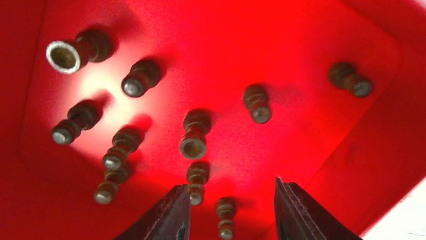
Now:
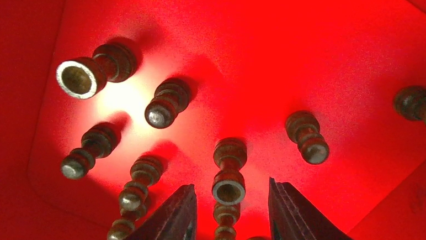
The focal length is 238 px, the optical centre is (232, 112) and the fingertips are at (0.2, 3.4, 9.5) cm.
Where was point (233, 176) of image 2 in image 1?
[196, 135]
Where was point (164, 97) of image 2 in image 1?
[138, 72]
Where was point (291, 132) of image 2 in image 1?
[245, 101]
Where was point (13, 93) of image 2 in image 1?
[6, 70]
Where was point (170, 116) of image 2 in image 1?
[143, 87]
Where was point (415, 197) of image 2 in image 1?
[348, 152]
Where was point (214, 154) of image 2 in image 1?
[184, 122]
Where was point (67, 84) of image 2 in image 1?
[55, 60]
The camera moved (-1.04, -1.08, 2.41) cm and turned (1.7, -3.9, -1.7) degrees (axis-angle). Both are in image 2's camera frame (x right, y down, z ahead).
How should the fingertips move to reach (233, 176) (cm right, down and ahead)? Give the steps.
In image 1: (196, 135)
Lens distortion: small
Without the rotation = (196, 135) rotated by (-1.7, 3.9, 1.7) degrees = (212, 141)
Disparity in y = 141 - 176 = -35 px
Pixels from centre = 141 - 112 = 29 px
Depth = (focal length · move down - pixels from centre · move ahead) / disparity = (238 · (-1.08) - 29 · 2.41) / (-35) = (-257.04 - 69.89) / (-35) = -326.93 / (-35) = 9.3 cm
Right of the camera = (x - centre x) · depth / focal length = (233 - 232) · 9.3 / 238 = 0.0 cm
Down from the camera = (y - centre y) · depth / focal length = (176 - 112) · 9.3 / 238 = 2.5 cm
Offset = (right, down, depth) - fingertips = (0.0, 2.5, 9.3) - (0.2, 3.4, 9.5) = (-0.2, -0.9, -0.2) cm
Between the fingers? yes
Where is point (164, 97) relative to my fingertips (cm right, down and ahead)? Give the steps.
In image 1: (138, 72)
Lens distortion: small
Without the rotation = (138, 72) rotated by (-1.7, 3.9, 1.7) degrees = (158, 78)
Disparity in y = 78 - 97 = -19 px
Pixels from centre = 78 - 112 = -34 px
Depth = (focal length · move down - pixels from centre · move ahead) / disparity = (238 · (-1.08) - (-34) · 2.41) / (-19) = (-257.04 - (-81.94)) / (-19) = -175.1 / (-19) = 9.2 cm
Right of the camera = (x - centre x) · depth / focal length = (164 - 232) · 9.2 / 238 = -2.6 cm
Down from the camera = (y - centre y) · depth / focal length = (97 - 112) · 9.2 / 238 = -0.6 cm
Offset = (right, down, depth) - fingertips = (-2.6, -0.6, 9.2) - (0.2, 3.4, 9.5) = (-2.8, -4.0, -0.3) cm
Between the fingers? no
